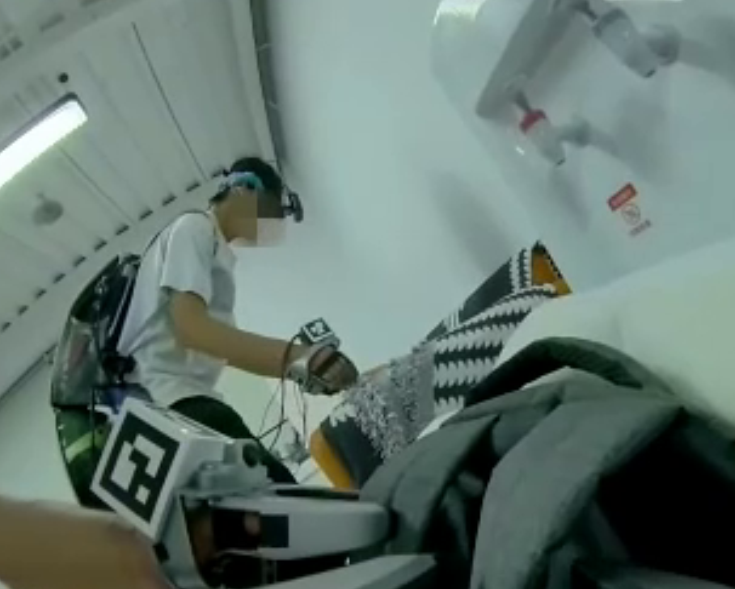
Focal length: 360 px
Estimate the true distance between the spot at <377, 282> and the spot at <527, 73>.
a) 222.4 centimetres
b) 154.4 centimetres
a)
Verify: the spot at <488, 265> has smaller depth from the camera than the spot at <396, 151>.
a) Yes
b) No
a)
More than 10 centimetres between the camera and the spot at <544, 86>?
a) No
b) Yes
b)
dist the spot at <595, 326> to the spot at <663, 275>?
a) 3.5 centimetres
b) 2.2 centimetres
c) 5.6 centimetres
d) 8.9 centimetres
c)
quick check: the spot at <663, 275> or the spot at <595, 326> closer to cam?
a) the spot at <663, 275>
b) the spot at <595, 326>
a)
